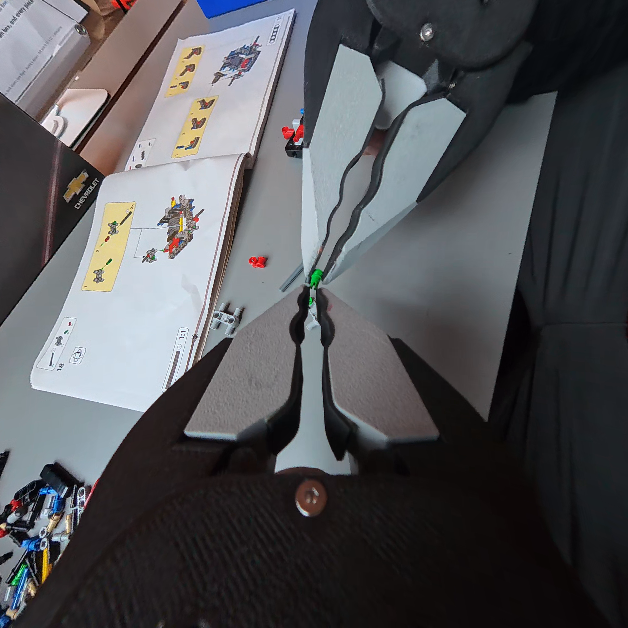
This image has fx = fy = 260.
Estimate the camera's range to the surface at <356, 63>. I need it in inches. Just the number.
4.4
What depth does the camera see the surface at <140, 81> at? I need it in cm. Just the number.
42.0
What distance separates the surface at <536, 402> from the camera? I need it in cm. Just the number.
23.0
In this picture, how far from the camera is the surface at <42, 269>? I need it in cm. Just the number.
32.7
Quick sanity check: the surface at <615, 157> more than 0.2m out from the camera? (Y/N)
Y
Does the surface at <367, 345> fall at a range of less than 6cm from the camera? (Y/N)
N
